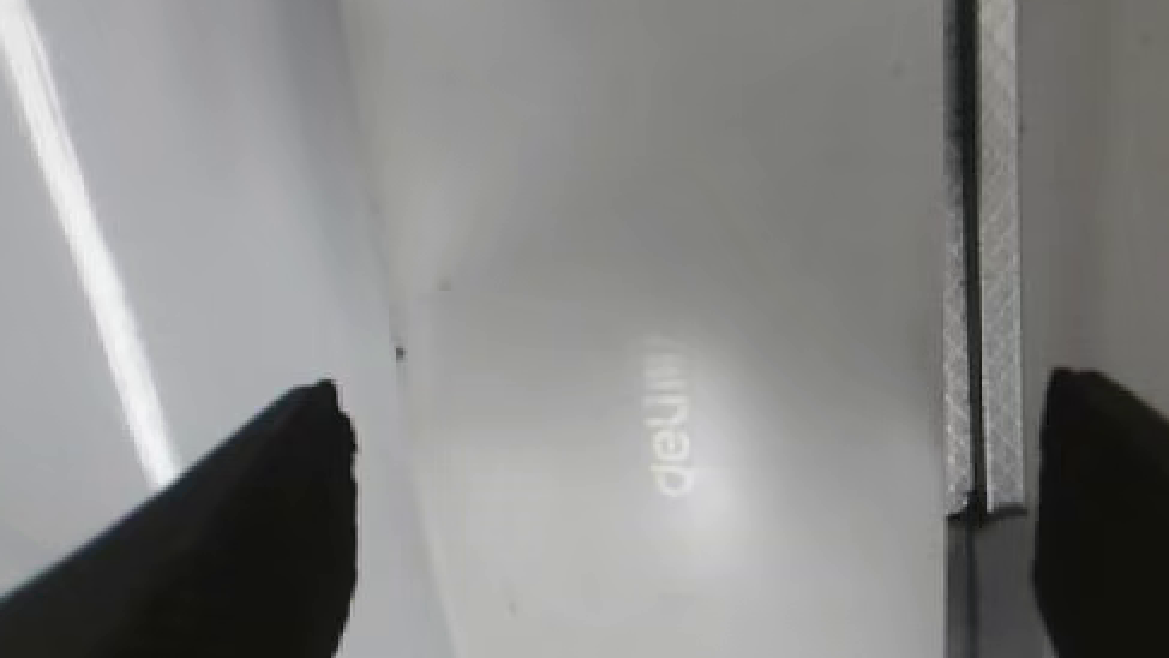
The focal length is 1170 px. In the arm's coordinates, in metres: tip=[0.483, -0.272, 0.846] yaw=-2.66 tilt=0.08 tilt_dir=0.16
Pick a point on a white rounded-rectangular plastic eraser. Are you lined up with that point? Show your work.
White rounded-rectangular plastic eraser: pixel (651, 279)
Going straight down, the gripper lands at: (699, 354)
Gap right in the image ~ -0.005 m
Gap up in the image ~ 0.009 m
Image right, in the arm's axes = (cos(yaw), sin(yaw)) = (cos(-2.66), sin(-2.66)) = (-0.886, -0.463)
Image up, in the arm's axes = (-sin(yaw), cos(yaw)) = (0.463, -0.886)
Move = gap right * image right + gap up * image up = -0.005 * (-0.886, -0.463) + 0.009 * (0.463, -0.886) = (0.009, -0.006) m
Target = tip + move = (0.483, -0.272) + (0.009, -0.006) = (0.492, -0.278) m
Distance to move = sqrt(0.009**2 + (-0.006)**2) = 0.011 m
Lined up (within 0.02 m)? 0.011 < 0.02, so yes
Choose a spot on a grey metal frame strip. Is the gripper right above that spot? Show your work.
Grey metal frame strip: pixel (966, 159)
Going straight down, the gripper lands at: (699, 354)
Gap right in the image ~ 0.035 m
Gap up in the image ~ 0.013 m
Image right, in the arm's axes = (cos(yaw), sin(yaw)) = (cos(-2.66), sin(-2.66)) = (-0.886, -0.463)
Image up, in the arm's axes = (-sin(yaw), cos(yaw)) = (0.463, -0.886)
Move = gap right * image right + gap up * image up = 0.035 * (-0.886, -0.463) + 0.013 * (0.463, -0.886) = (-0.025, -0.028) m
Target = tip + move = (0.483, -0.272) + (-0.025, -0.028) = (0.458, -0.300) m
Distance to move = sqrt((-0.025)**2 + (-0.028)**2) = 0.038 m
Lined up (within 0.02 m)? 0.038 >= 0.02, so no
